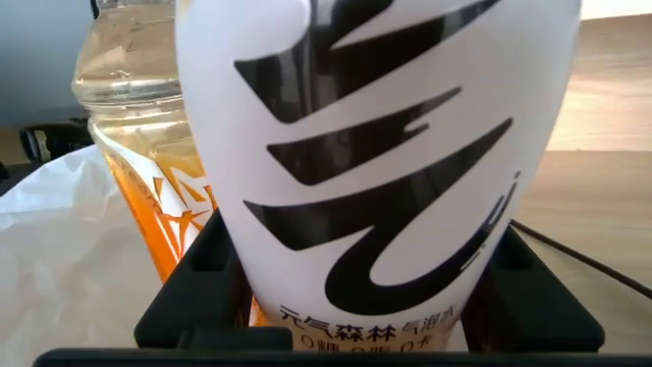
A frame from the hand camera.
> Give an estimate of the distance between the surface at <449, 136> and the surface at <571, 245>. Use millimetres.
292
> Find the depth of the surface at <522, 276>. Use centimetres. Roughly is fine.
8
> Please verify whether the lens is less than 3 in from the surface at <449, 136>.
yes
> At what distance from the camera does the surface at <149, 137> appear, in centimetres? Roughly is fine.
12
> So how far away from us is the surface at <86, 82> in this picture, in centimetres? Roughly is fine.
12
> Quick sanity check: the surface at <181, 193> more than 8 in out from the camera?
no
